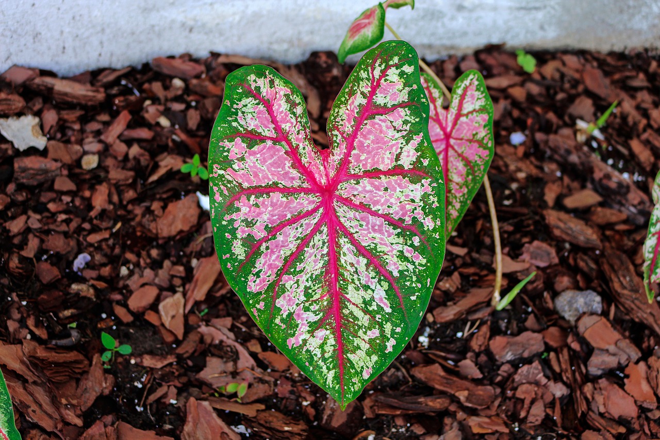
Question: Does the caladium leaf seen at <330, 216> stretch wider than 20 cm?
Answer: no

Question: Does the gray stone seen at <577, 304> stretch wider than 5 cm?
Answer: no

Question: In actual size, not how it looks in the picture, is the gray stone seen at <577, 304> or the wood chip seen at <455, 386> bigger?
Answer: the wood chip

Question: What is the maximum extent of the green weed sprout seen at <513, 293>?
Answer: 3.3 cm

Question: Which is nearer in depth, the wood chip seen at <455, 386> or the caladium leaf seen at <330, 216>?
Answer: the caladium leaf

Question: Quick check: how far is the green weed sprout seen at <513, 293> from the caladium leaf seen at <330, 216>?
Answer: 13.5 cm

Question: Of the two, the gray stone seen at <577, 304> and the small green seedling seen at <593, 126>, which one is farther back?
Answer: the small green seedling

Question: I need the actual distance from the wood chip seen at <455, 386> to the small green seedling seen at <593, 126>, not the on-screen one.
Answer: 22.3 cm

